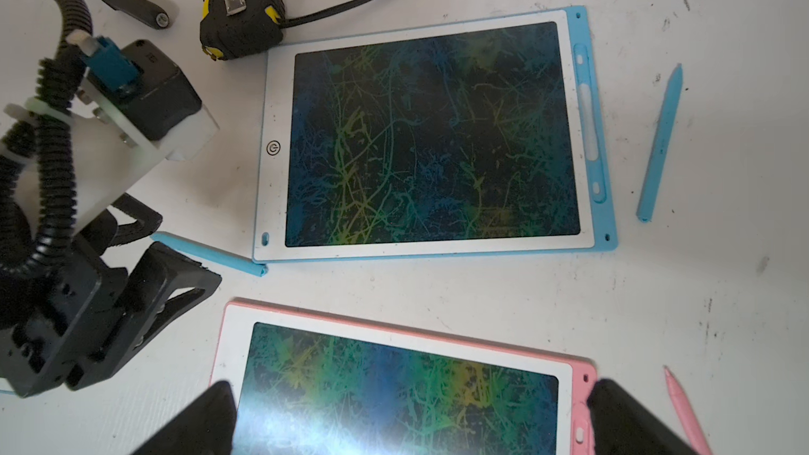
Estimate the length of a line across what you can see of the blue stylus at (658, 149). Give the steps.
True span ~ 12.0 cm
Edge pixels: (642, 221), (679, 64)
Apparent span = sqrt((679 - 642)**2 + (221 - 64)**2) = 161 px
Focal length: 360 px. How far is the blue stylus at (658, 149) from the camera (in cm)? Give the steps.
Depth = focal length * true span / apparent span = 360 * 12.0 / 161 = 26.8 cm
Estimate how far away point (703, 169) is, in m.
0.26
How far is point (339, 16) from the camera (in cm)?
33.4
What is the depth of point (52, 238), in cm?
14.1
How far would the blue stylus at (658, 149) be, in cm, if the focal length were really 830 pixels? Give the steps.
Depth = focal length * true span / apparent span = 830 * 12.0 / 161 = 61.9 cm
